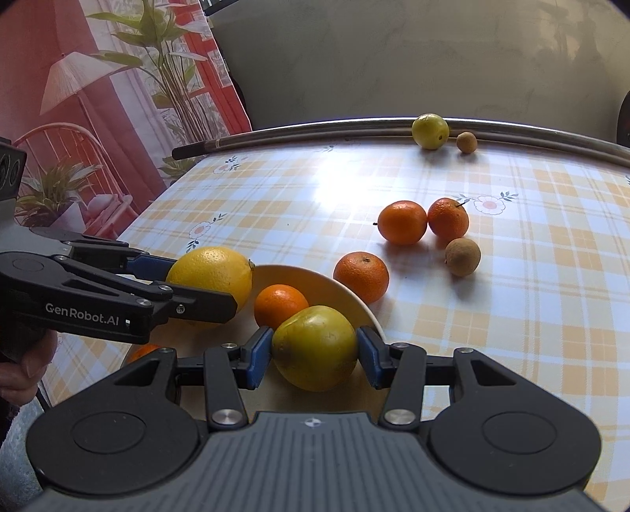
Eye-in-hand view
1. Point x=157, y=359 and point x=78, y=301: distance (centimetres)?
Roughly 4.7 cm
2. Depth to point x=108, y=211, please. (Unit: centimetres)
Roughly 67.1 cm
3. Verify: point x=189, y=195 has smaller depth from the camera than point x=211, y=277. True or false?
False
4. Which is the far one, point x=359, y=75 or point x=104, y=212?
Point x=359, y=75
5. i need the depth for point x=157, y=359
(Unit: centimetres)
Roughly 7.9 cm
